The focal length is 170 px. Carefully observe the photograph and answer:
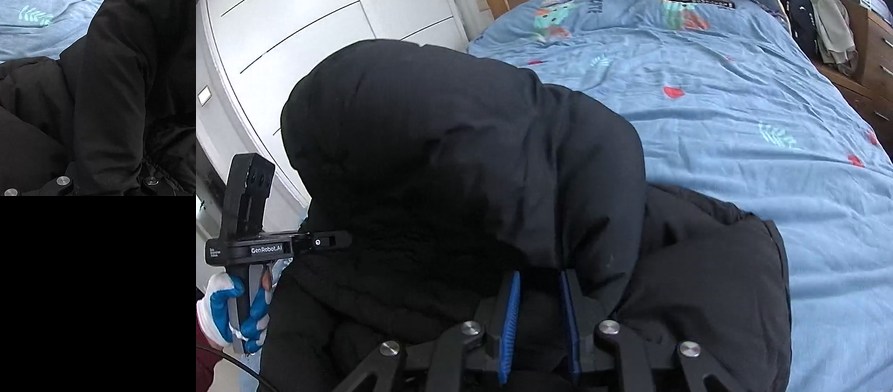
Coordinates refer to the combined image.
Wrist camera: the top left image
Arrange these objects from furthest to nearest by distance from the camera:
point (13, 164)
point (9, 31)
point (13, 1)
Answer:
point (13, 1)
point (9, 31)
point (13, 164)

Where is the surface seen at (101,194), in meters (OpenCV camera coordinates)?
(0.001, 0.043, 0.068)

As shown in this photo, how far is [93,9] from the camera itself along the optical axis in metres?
0.396

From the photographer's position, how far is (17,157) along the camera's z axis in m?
0.107

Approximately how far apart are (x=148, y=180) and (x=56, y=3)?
399 millimetres

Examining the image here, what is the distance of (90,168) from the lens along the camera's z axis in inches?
2.90

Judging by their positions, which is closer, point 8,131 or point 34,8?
point 8,131

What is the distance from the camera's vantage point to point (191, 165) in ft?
0.422

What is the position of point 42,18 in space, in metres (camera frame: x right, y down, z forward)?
(-0.109, -0.154, 0.297)

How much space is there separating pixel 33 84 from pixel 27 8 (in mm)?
255

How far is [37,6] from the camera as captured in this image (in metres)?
0.314

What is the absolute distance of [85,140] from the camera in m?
0.080

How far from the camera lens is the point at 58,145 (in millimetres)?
125

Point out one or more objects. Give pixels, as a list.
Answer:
- large black puffer jacket (159, 59)

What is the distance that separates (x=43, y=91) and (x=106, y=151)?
0.085 m

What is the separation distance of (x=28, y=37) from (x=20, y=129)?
0.641ft

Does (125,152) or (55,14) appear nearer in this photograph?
(125,152)

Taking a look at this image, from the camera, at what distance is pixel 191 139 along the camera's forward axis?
0.464 feet
